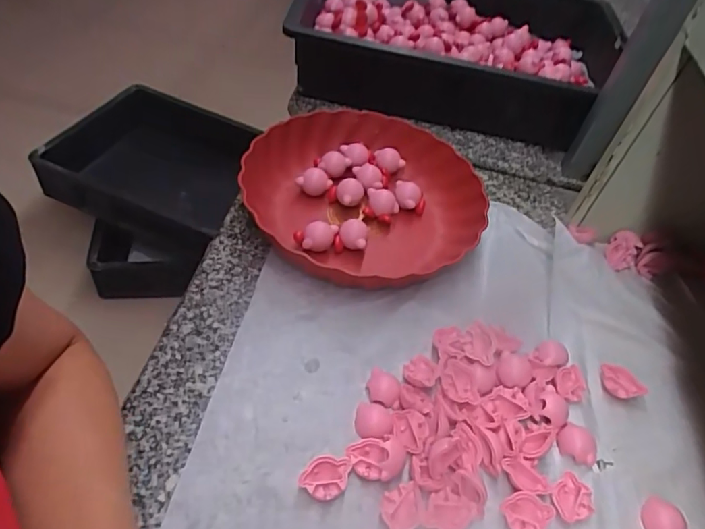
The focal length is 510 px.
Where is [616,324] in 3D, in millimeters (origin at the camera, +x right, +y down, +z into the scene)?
(245, 55, 477)

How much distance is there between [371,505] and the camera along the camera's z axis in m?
0.359

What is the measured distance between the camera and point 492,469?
374 mm

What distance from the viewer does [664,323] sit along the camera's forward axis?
1.599ft

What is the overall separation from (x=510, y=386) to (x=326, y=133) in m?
0.353

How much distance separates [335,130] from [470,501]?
41.8 cm

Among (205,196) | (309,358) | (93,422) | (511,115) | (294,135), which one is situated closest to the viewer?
(93,422)

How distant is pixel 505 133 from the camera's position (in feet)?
2.284

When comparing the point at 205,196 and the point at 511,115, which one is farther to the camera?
the point at 205,196

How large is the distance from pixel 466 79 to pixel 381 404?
1.417 feet

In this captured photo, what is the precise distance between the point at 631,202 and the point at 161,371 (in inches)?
18.61

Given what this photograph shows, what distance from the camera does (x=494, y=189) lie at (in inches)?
24.46

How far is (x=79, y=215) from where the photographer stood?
51.46 inches

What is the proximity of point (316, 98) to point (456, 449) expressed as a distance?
19.13 inches

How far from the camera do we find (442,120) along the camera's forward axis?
2.287 feet

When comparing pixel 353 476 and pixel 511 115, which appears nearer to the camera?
pixel 353 476

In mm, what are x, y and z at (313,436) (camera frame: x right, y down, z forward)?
(-29, 128, 381)

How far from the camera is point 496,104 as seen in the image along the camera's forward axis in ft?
2.183

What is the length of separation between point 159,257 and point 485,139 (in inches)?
37.99

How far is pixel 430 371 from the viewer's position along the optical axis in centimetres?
42.1

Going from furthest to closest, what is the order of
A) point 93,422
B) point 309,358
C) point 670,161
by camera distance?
1. point 670,161
2. point 309,358
3. point 93,422

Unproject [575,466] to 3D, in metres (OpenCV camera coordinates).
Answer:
(0.171, 0.155, 0.393)

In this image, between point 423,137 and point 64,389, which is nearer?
point 64,389
